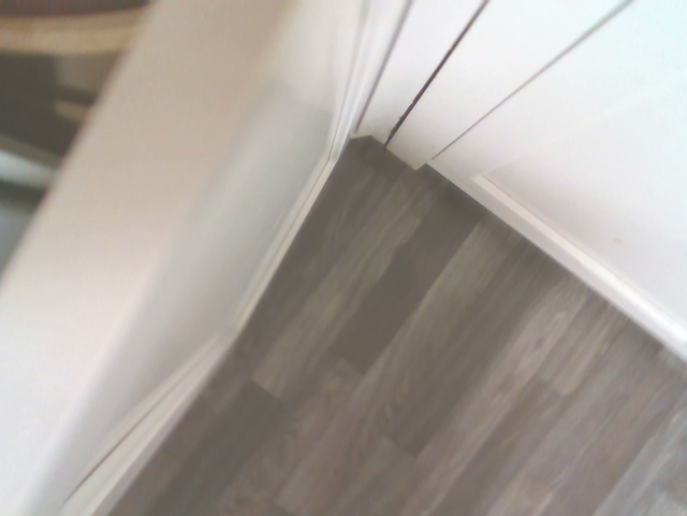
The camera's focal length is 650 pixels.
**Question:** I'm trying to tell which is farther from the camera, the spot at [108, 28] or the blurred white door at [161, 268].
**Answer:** The spot at [108, 28].

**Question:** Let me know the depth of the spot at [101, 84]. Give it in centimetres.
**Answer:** Roughly 73.0 cm.

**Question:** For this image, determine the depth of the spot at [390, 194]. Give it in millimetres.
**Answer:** Roughly 879 mm.

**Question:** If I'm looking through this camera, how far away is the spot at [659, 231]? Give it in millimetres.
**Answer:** Roughly 558 mm.

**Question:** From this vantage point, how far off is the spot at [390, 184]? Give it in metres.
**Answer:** Roughly 0.878 m.

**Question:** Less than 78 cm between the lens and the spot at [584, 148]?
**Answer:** Yes.

